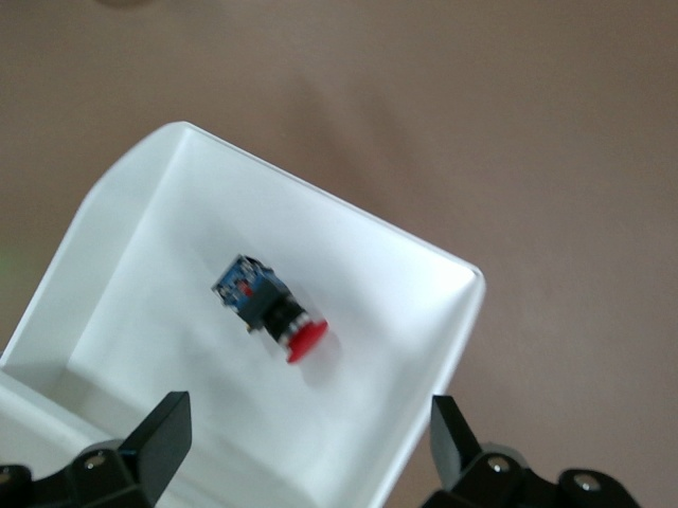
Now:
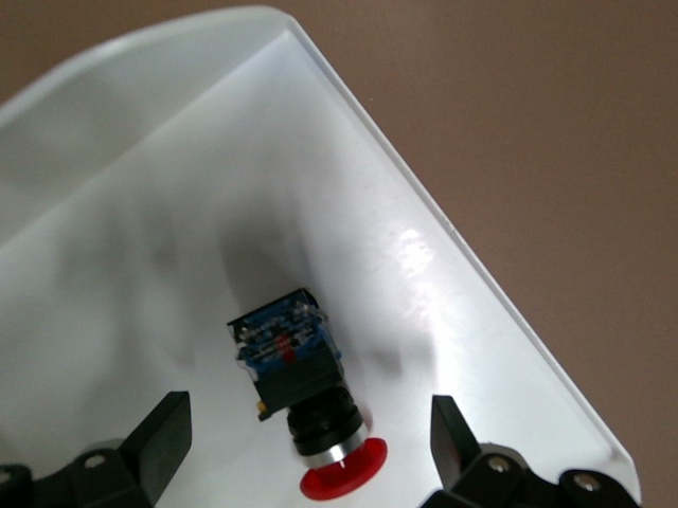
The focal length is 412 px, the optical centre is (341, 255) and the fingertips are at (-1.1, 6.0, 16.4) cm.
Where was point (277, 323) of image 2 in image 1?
[236, 278]
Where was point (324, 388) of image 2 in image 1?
[273, 299]
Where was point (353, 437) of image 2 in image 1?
[298, 316]
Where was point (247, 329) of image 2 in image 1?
[223, 288]
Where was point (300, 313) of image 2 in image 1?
[246, 268]
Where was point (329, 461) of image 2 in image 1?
[291, 333]
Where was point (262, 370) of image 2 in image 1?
[238, 306]
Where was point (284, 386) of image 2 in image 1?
[253, 308]
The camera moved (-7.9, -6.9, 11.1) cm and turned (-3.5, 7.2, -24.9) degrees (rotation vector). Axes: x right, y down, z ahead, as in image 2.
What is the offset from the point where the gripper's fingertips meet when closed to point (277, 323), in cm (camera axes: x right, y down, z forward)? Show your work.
Match in image 1: (236, 278)
Lens distortion: small
Without the rotation = (236, 278) rotated by (3.5, -7.2, 24.9) degrees = (186, 194)
Disparity in y = 194 − 323 = -129 px
Pixels from centre = 194 − 255 = -61 px
Depth = (focal length × move down − pixels from centre × move ahead) ÷ disparity = (412 × (-6.9) − (-61) × 11.1) ÷ (-129) = (-2842.8 − (-677.1)) ÷ (-129) = -2165.7 ÷ (-129) = 16.8 cm
Right of the camera = (x − centre x) × depth ÷ focal length = (277 − 341) × 16.8 ÷ 412 = -2.6 cm
Down from the camera = (y − centre y) × depth ÷ focal length = (323 − 255) × 16.8 ÷ 412 = 2.8 cm
From the fingertips = (right, down, depth) − fingertips = (-2.6, 2.8, 16.8) − (-1.1, 6.0, 16.4) = (-1.5, -3.2, 0.4) cm
If I closed now, would that point be between the fingertips? no
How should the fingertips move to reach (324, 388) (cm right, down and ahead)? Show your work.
Match in image 1: (273, 299)
Lens distortion: small
Without the rotation = (273, 299) rotated by (3.5, -7.2, 24.9) degrees = (213, 231)
Disparity in y = 231 − 388 = -157 px
Pixels from centre = 231 − 255 = -24 px
Depth = (focal length × move down − pixels from centre × move ahead) ÷ disparity = (412 × (-6.9) − (-24) × 11.1) ÷ (-157) = (-2842.8 − (-266.4)) ÷ (-157) = -2576.4 ÷ (-157) = 16.4 cm
Right of the camera = (x − centre x) × depth ÷ focal length = (324 − 341) × 16.4 ÷ 412 = -0.7 cm
Down from the camera = (y − centre y) × depth ÷ focal length = (388 − 255) × 16.4 ÷ 412 = 5.3 cm
From the fingertips = (right, down, depth) − fingertips = (-0.7, 5.3, 16.4) − (-1.1, 6.0, 16.4) = (0.4, -0.7, 0.0) cm
If I closed now, would that point be between the fingertips? yes
